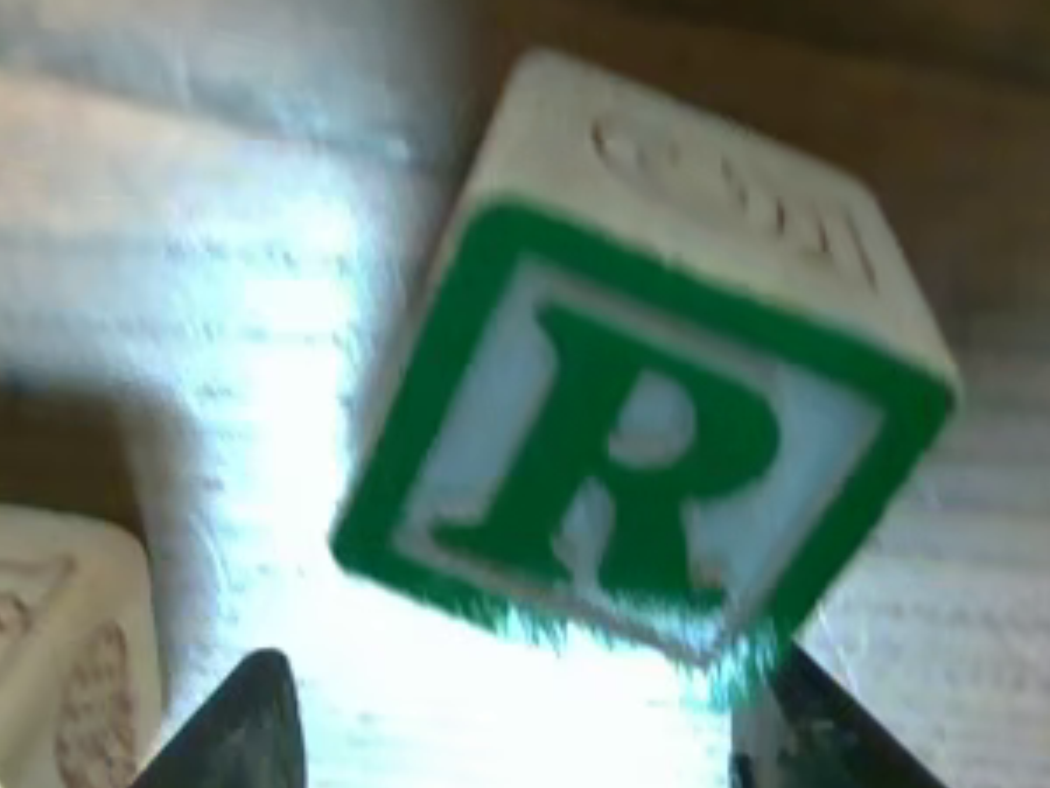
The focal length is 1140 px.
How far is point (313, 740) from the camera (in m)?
0.126
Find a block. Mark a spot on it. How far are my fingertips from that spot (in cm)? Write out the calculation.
Where the fingertips would meet: pixel (483, 733), depth ≈ 9.5 cm
Block: pixel (673, 404), depth ≈ 6.6 cm
Forward = object depth - fingertip depth = 6.6 - 9.5 = -2.9 cm
Right of the fingertips ≈ 1.1 cm
Down from the fingertips ≈ -3.0 cm
Straight-line distance = √(forward² + right² + down²) = √((-2.9)² + 1.1² + (-3.0)²) = 4.3 cm
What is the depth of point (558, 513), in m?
0.070
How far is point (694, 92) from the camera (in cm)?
8.8
